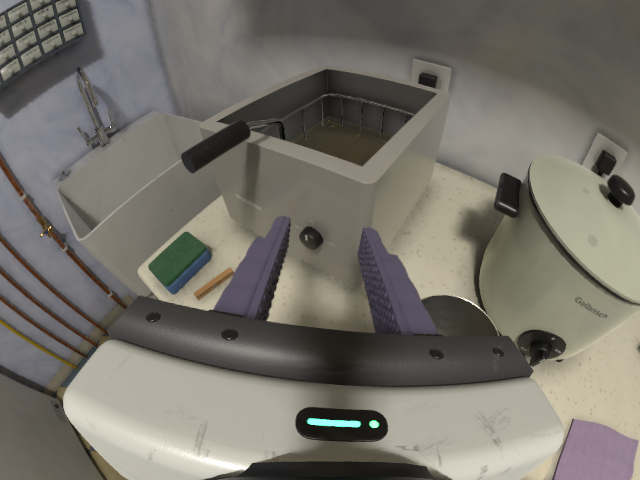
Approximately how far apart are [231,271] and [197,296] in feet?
0.217

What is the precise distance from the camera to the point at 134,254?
0.694 m

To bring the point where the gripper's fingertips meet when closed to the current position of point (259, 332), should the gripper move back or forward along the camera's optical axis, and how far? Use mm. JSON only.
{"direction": "back", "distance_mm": 136}

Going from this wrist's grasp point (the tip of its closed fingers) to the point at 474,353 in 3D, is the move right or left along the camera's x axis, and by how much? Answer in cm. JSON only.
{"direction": "right", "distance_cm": 4.4}

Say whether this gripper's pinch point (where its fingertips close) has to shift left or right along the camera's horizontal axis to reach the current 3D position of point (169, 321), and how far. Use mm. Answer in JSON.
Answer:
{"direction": "left", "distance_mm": 46}

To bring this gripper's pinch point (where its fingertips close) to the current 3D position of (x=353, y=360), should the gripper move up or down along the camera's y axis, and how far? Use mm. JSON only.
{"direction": "down", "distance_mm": 33}

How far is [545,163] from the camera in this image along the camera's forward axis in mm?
271

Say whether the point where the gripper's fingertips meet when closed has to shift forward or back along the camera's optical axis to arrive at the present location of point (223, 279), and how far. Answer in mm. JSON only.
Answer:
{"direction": "forward", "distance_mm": 203}

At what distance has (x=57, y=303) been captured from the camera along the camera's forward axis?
919mm

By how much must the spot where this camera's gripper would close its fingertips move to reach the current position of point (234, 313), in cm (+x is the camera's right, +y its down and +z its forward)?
(-3.4, 2.8, -11.5)

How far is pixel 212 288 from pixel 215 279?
0.015 metres

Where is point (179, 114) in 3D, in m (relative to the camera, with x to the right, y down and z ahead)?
(-0.691, -0.618, 1.158)

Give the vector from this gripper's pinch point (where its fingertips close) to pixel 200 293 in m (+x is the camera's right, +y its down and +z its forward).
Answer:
(-0.184, 0.083, 0.180)

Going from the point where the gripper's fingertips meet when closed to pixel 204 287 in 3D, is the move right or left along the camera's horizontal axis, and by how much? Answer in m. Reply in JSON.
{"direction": "left", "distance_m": 0.179}

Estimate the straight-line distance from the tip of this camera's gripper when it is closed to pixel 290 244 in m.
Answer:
0.203

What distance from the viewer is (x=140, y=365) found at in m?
0.051

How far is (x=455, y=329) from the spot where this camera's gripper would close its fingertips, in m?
0.186

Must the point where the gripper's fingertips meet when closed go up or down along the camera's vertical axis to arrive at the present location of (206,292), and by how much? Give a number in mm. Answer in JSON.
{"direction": "down", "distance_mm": 82}

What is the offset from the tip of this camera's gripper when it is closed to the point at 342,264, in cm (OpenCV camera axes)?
(2.5, 3.4, 14.8)
